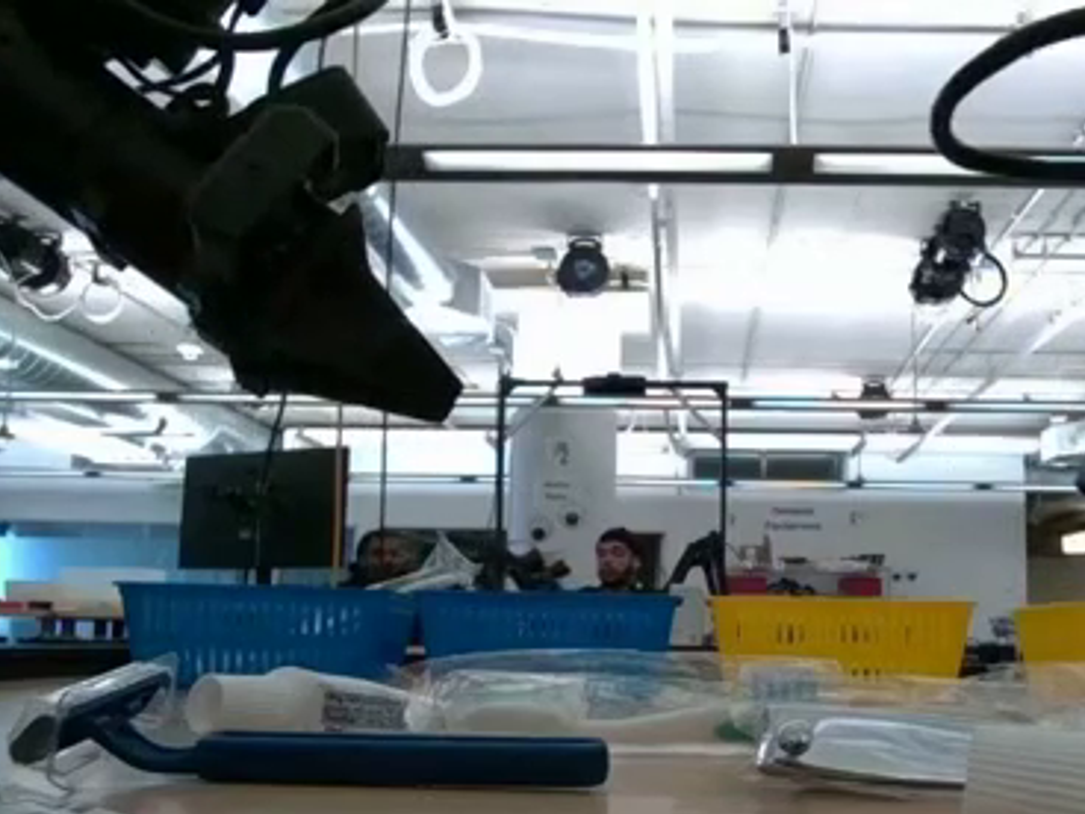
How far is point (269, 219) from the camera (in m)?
0.30
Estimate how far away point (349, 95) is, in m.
0.38
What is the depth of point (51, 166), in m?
0.34
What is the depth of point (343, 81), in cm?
38.0
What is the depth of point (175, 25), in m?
0.36
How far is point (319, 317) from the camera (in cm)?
36.2
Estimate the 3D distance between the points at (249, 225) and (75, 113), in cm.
10.8
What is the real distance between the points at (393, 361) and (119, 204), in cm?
10.9
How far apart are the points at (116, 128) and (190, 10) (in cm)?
5.4
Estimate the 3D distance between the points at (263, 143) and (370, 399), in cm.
12.8
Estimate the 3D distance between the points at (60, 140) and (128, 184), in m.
0.03
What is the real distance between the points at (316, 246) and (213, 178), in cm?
5.2
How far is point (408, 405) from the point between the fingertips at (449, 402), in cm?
2.2
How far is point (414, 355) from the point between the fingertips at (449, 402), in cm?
3.2
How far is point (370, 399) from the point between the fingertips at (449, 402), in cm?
3.6
